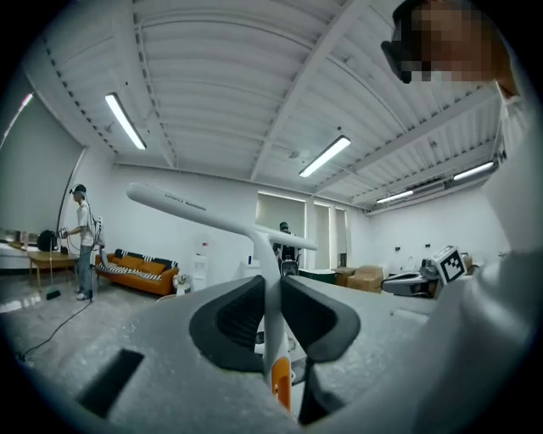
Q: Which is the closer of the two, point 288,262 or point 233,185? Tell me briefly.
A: Point 288,262 is closer to the camera.
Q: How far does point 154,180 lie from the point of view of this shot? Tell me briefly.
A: Roughly 2.42 m from the viewpoint.
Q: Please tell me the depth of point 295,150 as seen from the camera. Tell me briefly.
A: 2.24 m.
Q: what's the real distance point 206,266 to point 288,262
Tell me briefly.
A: Around 1.59 m.
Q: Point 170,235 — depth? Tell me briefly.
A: About 2.38 m from the camera.
